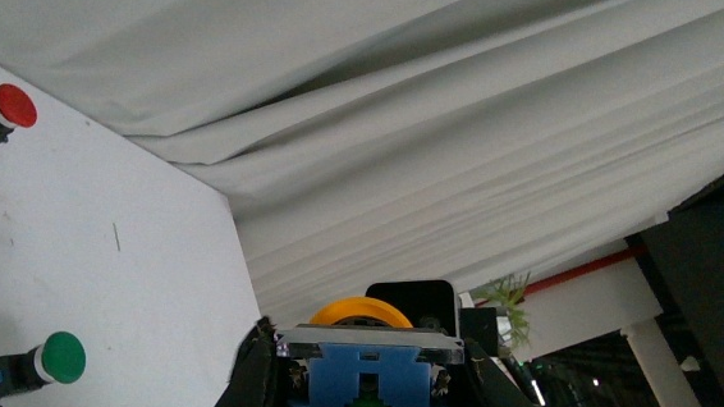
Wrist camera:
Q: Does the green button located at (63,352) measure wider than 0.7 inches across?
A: yes
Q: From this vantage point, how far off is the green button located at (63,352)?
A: 14.2 inches
